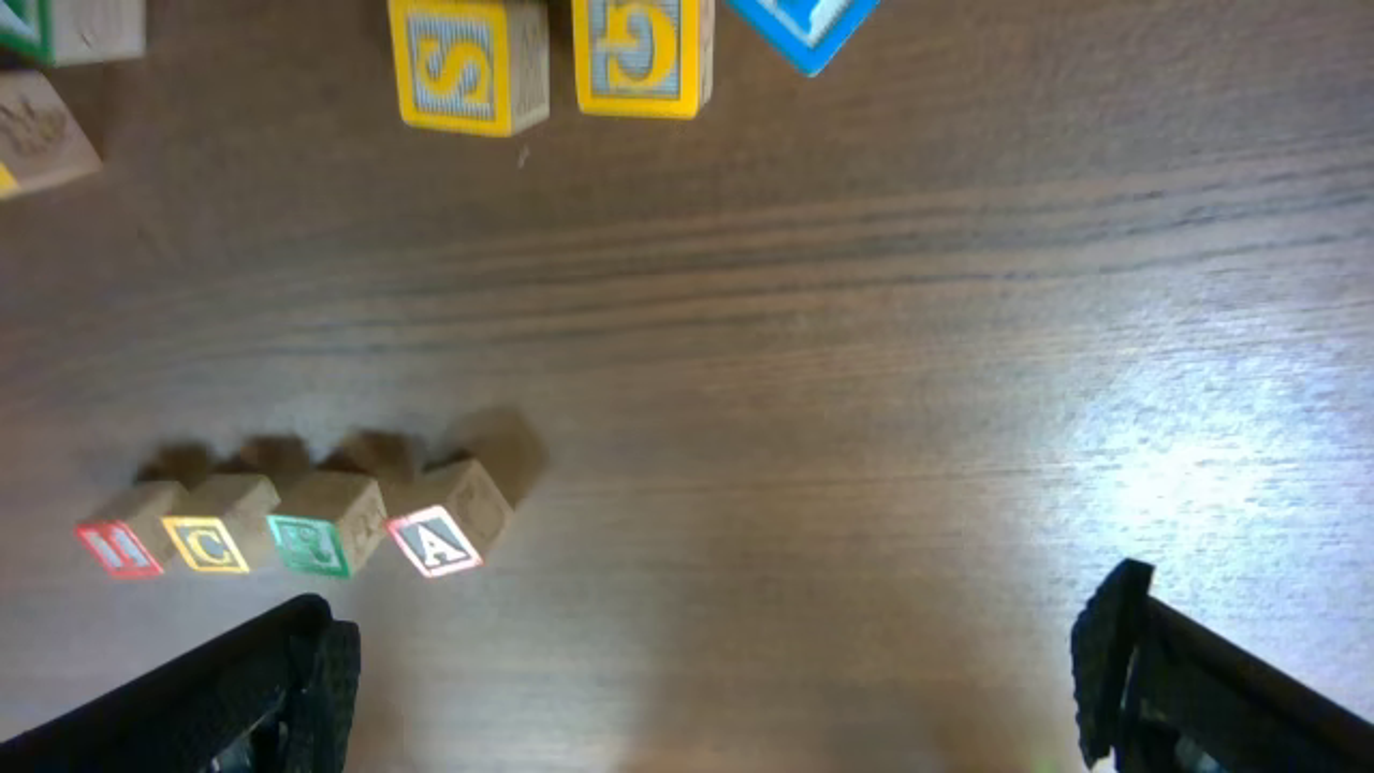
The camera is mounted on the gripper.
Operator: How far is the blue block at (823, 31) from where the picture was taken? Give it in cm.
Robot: 15.7 cm.
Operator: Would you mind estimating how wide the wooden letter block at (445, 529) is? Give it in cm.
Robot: 4.1 cm.
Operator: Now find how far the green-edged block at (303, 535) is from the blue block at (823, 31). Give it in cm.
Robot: 25.4 cm.
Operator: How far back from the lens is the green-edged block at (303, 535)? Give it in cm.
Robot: 27.1 cm.
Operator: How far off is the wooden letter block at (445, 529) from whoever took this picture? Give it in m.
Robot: 0.257 m.
